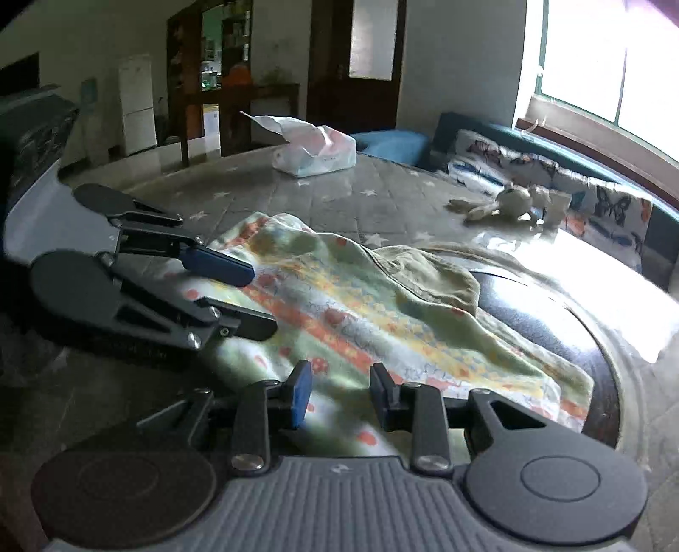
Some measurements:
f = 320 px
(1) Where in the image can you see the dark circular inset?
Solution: <552, 323>
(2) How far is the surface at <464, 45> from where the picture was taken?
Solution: Approximately 51.1 inches.
